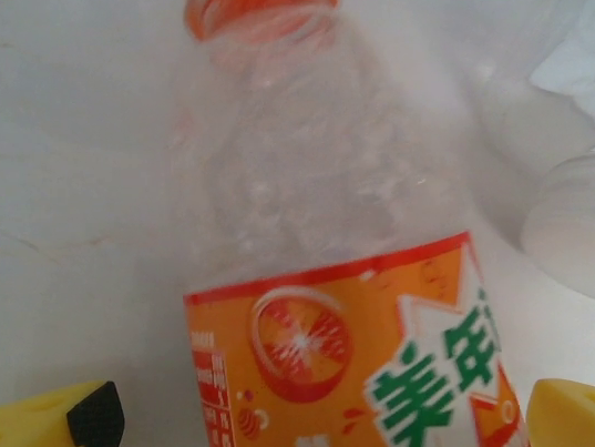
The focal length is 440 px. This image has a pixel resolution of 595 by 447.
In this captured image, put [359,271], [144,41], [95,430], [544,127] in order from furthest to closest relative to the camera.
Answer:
1. [544,127]
2. [144,41]
3. [95,430]
4. [359,271]

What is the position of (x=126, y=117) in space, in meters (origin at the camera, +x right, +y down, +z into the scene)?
(-0.042, -0.026, 0.109)

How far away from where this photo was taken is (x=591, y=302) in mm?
131

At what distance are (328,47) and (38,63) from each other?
74 millimetres

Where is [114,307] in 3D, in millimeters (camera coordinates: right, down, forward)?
(-43, 20, 102)

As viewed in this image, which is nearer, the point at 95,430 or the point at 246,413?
the point at 246,413

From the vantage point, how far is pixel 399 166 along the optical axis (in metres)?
0.064

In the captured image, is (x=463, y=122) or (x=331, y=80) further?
(x=463, y=122)

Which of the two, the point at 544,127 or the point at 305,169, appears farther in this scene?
the point at 544,127

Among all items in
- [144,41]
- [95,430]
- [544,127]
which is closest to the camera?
[95,430]

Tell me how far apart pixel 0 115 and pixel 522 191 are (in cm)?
14.1

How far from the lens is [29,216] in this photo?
0.332 feet

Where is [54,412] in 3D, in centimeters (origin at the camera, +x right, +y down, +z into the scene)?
(-4.3, 3.4, 7.8)

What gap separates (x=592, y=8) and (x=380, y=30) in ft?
0.174

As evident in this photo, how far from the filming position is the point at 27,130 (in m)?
0.103

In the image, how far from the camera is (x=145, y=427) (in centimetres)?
10.0

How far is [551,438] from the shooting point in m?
0.081

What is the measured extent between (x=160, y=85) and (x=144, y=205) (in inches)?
1.20

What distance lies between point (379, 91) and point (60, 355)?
0.347 feet

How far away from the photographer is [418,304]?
0.058 metres

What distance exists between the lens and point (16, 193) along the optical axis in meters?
0.101

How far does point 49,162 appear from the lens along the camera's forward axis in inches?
4.08

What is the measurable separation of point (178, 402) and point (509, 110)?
126 mm
